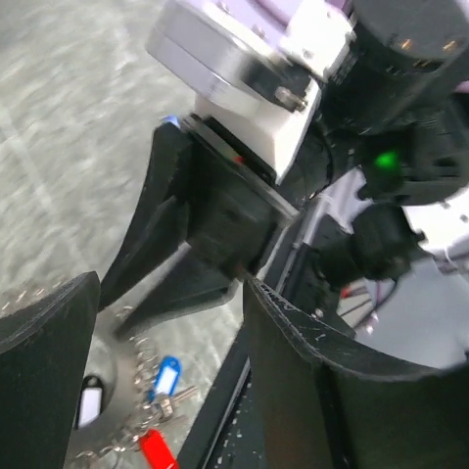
- What lateral direction in this image must the red key located at x=152, y=451 travel to become aligned with the gripper?
(A) right (B) left
- (A)
- Which vertical direction in the frame gets the blue key located at x=164, y=376 over to the red key located at x=152, y=451?
(A) up (B) down
- (B)
- Choose right or left: where are the gripper jaws relative to the blue key located at x=164, y=376 in the photo?
(A) right (B) left
- (A)
- fingertips past the blue key located at x=164, y=376 after moving the gripper 2 cm forward?
(A) Yes (B) No
- (B)
